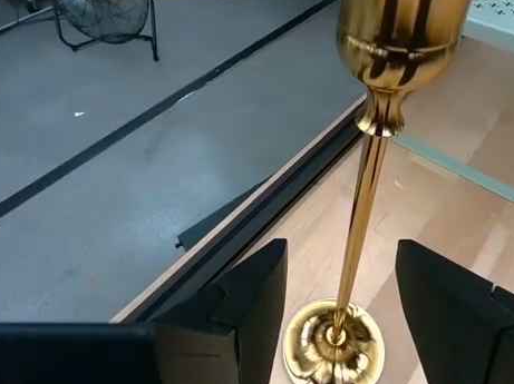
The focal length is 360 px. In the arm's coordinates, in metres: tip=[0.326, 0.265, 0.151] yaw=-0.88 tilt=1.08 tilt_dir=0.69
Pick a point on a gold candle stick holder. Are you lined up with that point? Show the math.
Gold candle stick holder: pixel (399, 28)
Spot straight below the gripper: (341, 254)
Error right in the image ≈ 0.006 m
Error up in the image ≈ 0.003 m
Image right, in the arm's axes = (cos(yaw), sin(yaw)) = (cos(-0.88), sin(-0.88)) = (0.637, -0.771)
Image up, in the arm's axes = (-sin(yaw), cos(yaw)) = (0.771, 0.637)
Move = error right × image right + error up × image up = 0.006 × (0.637, -0.771) + 0.003 × (0.771, 0.637) = (0.006, -0.003) m
Goal = tip + move = (0.326, 0.265) + (0.006, -0.003) = (0.332, 0.262) m
Distance to move = √(0.006² + (-0.003)²) = 0.007 m
Lined up (within 0.02 m)? 0.007 < 0.02, so yes
